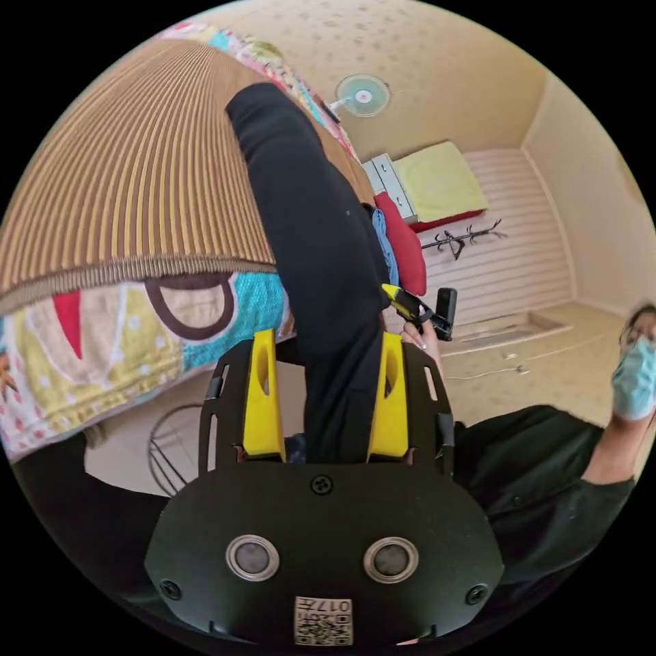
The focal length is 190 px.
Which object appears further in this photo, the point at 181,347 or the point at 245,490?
the point at 181,347

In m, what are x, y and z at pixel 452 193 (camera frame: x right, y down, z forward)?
(1.388, -1.609, 1.595)

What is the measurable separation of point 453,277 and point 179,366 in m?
2.76

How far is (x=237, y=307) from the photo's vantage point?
0.583 ft

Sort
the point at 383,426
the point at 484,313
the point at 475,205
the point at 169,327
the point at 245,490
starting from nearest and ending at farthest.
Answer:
the point at 245,490 < the point at 383,426 < the point at 169,327 < the point at 475,205 < the point at 484,313

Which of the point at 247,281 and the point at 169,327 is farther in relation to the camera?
the point at 247,281

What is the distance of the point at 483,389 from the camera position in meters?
0.90

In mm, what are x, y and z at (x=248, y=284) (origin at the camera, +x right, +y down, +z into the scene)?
(-85, -51, 185)

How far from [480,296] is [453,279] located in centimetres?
44.4

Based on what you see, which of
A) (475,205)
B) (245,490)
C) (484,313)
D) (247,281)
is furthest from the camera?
(484,313)

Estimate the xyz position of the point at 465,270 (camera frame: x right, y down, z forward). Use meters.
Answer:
(1.736, -0.817, 2.054)

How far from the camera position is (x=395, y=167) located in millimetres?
1734

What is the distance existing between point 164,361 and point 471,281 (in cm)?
284.6

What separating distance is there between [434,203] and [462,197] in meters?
0.37

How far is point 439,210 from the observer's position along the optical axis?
1.73 meters

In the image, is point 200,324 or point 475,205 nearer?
point 200,324

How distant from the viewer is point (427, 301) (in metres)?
2.39

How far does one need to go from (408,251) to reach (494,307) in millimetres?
2387

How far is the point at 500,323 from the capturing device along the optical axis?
197.8 cm

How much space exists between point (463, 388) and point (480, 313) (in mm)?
1752

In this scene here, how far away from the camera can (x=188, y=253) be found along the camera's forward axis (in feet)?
0.40

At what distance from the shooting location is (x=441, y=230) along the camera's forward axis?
6.543 ft

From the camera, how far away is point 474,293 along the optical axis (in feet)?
6.87
